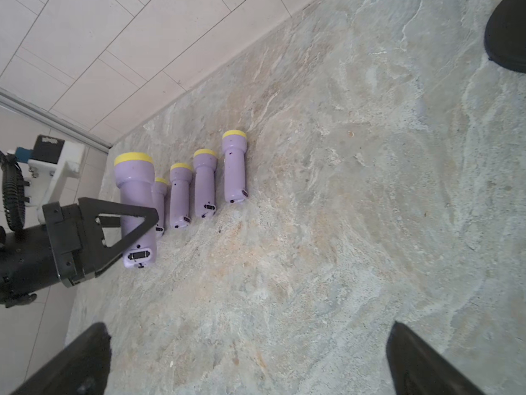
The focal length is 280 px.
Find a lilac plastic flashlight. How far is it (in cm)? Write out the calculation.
Pixel: (235, 144)
Endpoints: (234, 129), (236, 202)
Size in pixels = √((236 - 234)² + (202 - 129)²) = 73 px
True size ≈ 12.6 cm
Depth = focal length · true size / size in pixels = 280 · 12.6 / 73 = 48.3 cm
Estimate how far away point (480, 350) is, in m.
0.253
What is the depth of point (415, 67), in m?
0.379
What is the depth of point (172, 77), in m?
0.732
